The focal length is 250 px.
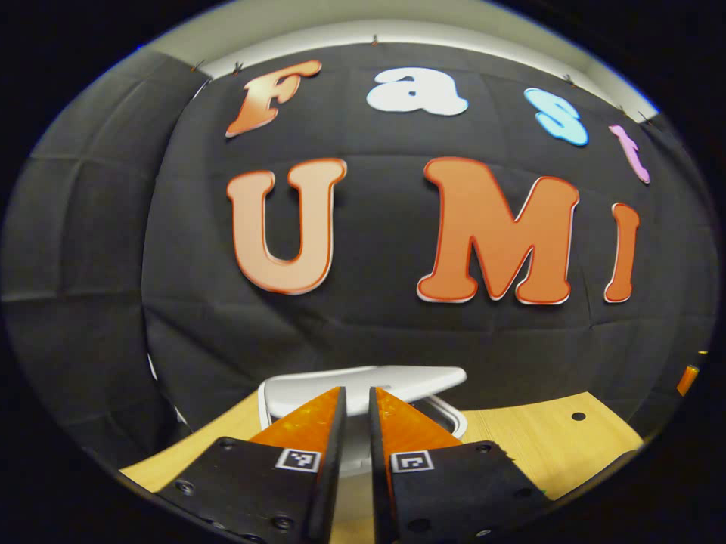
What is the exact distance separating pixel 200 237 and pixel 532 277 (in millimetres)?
832

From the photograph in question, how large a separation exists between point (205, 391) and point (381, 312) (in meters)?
0.686

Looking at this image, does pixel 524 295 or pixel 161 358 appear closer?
pixel 524 295

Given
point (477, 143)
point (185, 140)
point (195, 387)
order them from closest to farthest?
1. point (477, 143)
2. point (185, 140)
3. point (195, 387)

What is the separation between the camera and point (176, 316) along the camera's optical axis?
1.798ft

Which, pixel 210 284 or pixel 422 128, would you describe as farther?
pixel 210 284

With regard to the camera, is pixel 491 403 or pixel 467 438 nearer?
pixel 467 438

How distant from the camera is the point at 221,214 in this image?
0.548 meters

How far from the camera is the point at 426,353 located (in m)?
0.502

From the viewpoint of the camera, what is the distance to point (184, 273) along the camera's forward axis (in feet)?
1.789

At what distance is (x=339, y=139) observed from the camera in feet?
1.522

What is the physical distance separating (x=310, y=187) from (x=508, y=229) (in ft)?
1.419

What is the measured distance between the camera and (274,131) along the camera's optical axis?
488 millimetres

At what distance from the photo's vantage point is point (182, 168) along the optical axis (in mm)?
502

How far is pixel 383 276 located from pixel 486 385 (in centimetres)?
42.5

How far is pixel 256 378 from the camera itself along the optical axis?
2.054 feet

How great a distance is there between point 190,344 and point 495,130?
1068mm

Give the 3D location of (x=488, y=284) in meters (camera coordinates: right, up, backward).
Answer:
(0.261, -0.028, -0.453)

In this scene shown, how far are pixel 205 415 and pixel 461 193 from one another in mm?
1130

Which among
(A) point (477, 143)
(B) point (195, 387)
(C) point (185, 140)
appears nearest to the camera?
(A) point (477, 143)

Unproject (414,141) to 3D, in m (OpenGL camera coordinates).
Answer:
(0.110, 0.317, -0.440)

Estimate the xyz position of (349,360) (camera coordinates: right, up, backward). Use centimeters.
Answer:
(-3.3, -23.8, -54.1)

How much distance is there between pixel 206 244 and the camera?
55.1cm
